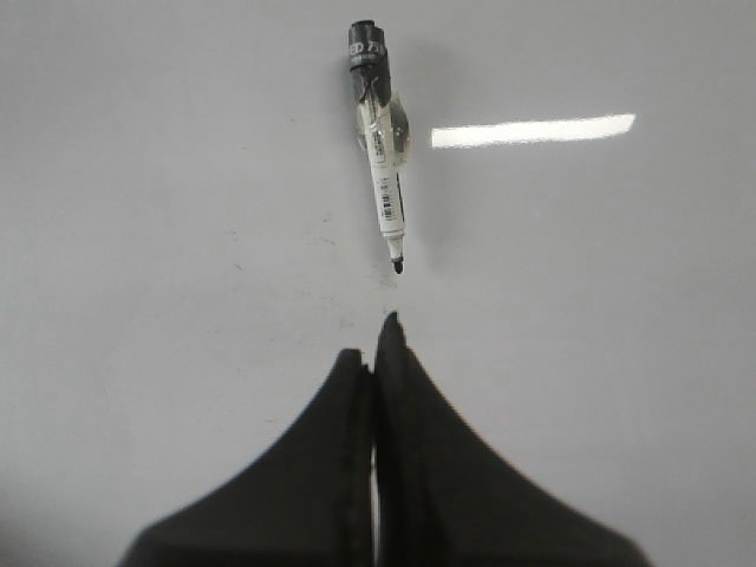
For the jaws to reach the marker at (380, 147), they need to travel 4 millimeters right, 18 millimeters up and 221 millimeters forward.
